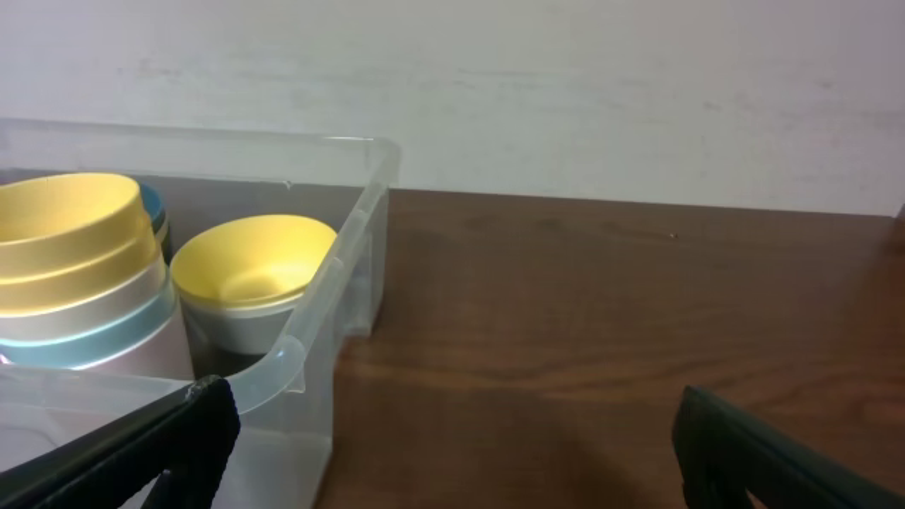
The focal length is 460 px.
- How far is the yellow bowl at pixel column 246, row 266 beyond where the jaws currently end, along the gripper axis? I need it in centimetres. Number only.
= 25.9
- Would lining up on the yellow bowl at pixel column 246, row 266 mean heading right?
= no
